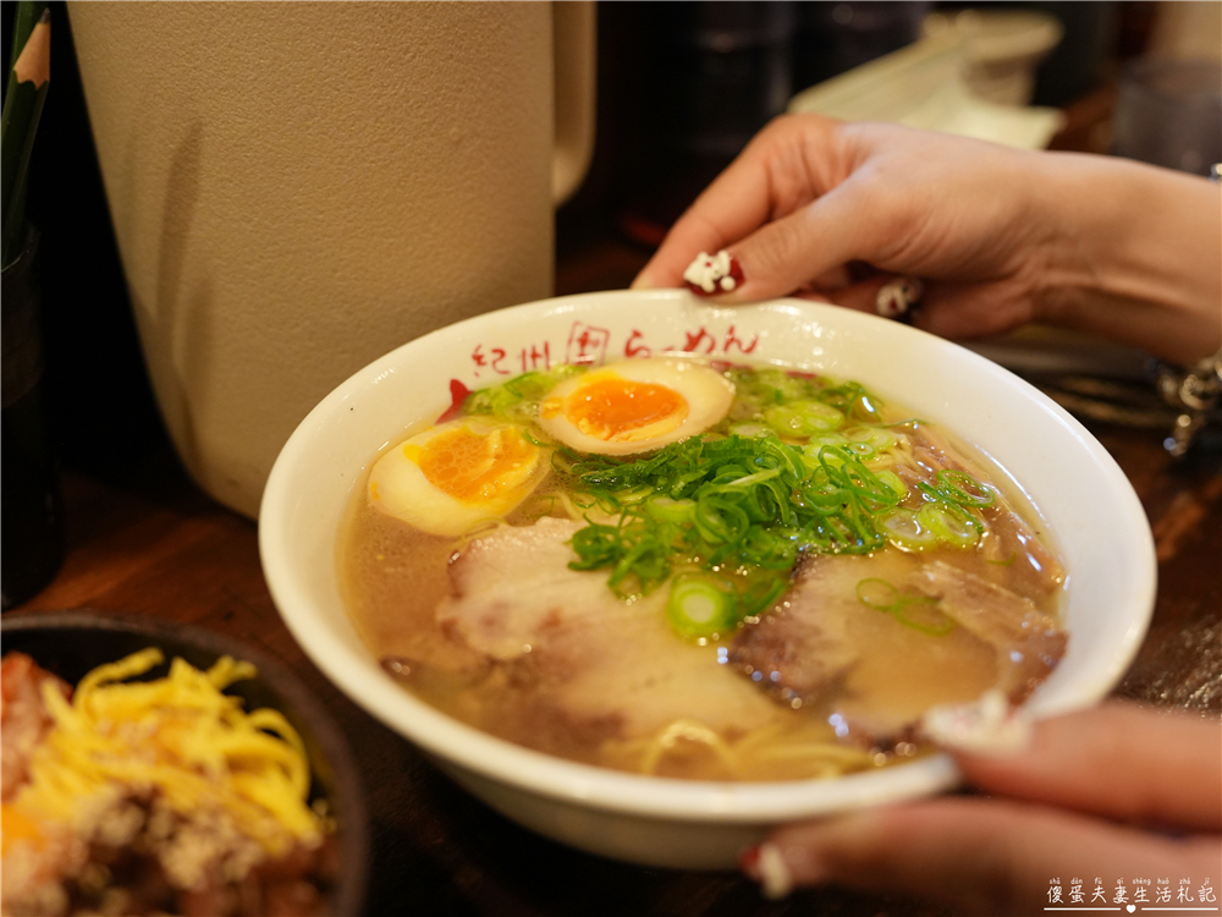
<question>Estimate the distance from the camera to the soft-boiled egg half seen at (634, 406). Measure in centimeters.</question>
<answer>37.5</answer>
<question>In terms of depth, which comes first from the camera: the point at (158, 454) or the sliced chashu pork seen at (583, 646)?</question>
<answer>sliced chashu pork seen at (583, 646)</answer>
<question>Estimate, in the real 3D scene, the distance from the sliced chashu pork seen at (583, 646) to the point at (164, 712). Measure in centimeters.</question>
<answer>9.3</answer>
<question>Checking: how far is the point at (192, 48) from my camera right now? Measure in centimeters.</question>
<answer>31.1</answer>
